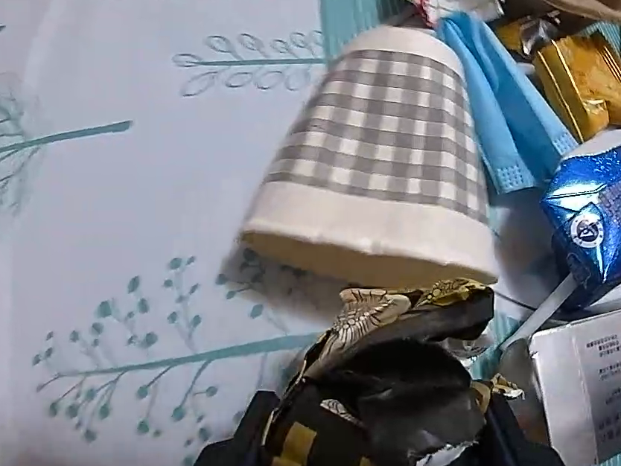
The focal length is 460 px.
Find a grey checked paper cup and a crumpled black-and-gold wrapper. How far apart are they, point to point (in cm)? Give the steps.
Grey checked paper cup: at (376, 158), depth ≈ 13.9 cm
Crumpled black-and-gold wrapper: at (398, 374), depth ≈ 9.6 cm
Gap in the image plane ≈ 5.9 cm
Depth gap = 13.9 - 9.6 = 4.3 cm
Total distance = √(gap in the image plane² + depth gap²) = √(5.9² + 4.3²) = 7.3 cm
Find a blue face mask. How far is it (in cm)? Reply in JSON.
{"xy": [495, 99], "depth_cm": 18.2}
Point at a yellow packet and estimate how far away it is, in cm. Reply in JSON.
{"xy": [583, 91], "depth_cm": 20.4}
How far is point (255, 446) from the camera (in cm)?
8.9
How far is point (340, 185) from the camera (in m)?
0.137
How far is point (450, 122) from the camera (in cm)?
14.5
